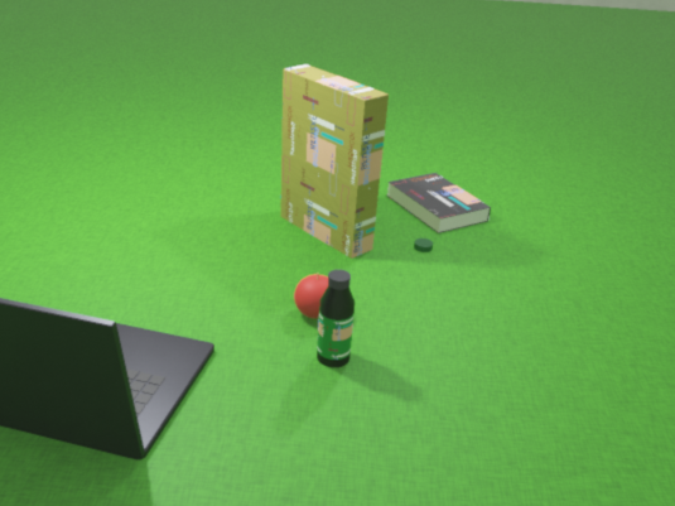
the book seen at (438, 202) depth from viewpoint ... 136.4 centimeters.
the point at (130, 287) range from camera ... 109.2 centimeters.
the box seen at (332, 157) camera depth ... 116.8 centimeters.
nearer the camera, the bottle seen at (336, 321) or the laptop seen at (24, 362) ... The laptop.
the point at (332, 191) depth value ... 119.6 centimeters.
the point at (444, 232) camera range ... 132.2 centimeters.
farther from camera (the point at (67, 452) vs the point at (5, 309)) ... The point at (67, 452).
